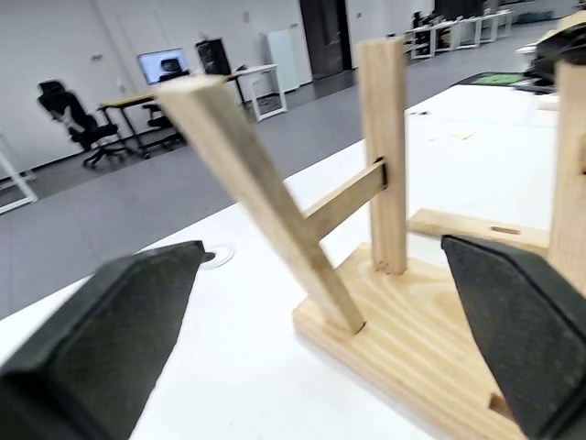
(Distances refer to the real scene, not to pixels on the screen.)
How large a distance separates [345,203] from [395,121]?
2.96 inches

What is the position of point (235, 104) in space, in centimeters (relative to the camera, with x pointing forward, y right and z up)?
(13.3, -3.3, 6.2)

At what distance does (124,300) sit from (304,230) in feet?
0.42

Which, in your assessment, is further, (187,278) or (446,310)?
(446,310)

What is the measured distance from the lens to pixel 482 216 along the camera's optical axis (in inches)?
15.52

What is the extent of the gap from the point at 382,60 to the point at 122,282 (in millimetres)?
213

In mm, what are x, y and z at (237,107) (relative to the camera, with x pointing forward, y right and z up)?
(134, -33, 62)

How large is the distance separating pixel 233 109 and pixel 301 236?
3.32 inches

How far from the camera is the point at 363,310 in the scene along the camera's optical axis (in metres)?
0.27

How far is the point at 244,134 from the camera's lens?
0.14 meters

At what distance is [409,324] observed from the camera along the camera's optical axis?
0.803 ft

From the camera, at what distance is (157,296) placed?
7.2 centimetres

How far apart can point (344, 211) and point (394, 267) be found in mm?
110

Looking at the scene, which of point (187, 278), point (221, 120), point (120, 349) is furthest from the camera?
point (221, 120)

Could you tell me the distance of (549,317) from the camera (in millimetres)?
54

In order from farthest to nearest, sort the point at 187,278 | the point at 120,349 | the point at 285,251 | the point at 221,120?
the point at 285,251 > the point at 221,120 > the point at 187,278 > the point at 120,349

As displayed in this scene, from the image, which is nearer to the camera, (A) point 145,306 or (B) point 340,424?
(A) point 145,306

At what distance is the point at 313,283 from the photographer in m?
0.21

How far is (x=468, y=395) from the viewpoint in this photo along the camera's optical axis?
19.0 centimetres

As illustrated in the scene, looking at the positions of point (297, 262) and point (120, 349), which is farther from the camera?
point (297, 262)

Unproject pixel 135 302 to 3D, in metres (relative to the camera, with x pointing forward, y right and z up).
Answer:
(0.063, -0.039, -0.015)

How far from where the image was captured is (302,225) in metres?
0.18
